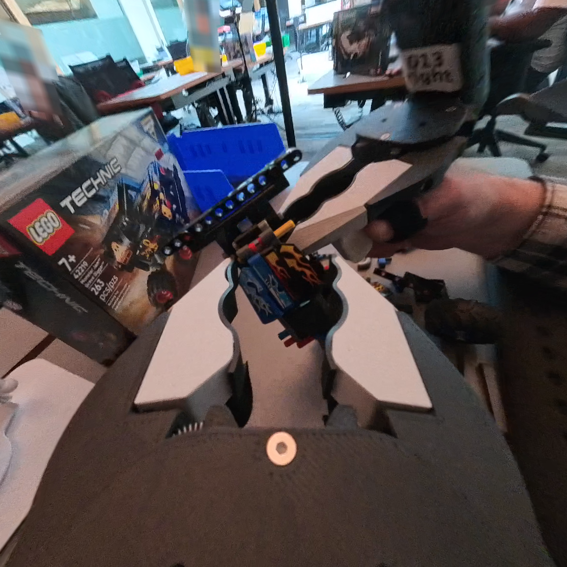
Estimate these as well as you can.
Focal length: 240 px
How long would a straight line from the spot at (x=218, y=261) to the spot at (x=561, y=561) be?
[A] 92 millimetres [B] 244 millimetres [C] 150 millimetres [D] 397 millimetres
[D]
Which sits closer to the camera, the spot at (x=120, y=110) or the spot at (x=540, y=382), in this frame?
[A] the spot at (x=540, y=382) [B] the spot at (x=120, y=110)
[A]
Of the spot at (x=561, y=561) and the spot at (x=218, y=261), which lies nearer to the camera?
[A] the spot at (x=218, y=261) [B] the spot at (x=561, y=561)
[B]
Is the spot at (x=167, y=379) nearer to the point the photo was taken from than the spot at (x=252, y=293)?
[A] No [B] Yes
[B]
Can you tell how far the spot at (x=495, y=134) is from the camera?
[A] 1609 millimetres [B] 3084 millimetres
[A]
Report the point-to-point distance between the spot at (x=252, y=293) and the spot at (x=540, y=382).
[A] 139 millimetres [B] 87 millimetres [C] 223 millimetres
[C]
